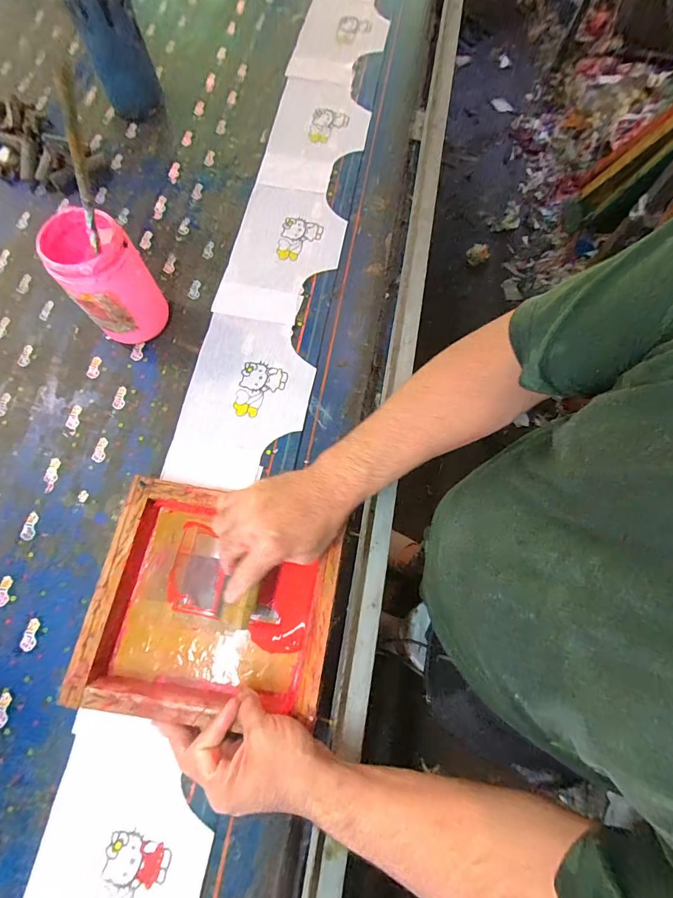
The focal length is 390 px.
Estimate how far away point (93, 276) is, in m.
0.458
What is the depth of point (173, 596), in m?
0.419
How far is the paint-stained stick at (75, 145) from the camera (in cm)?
33.9
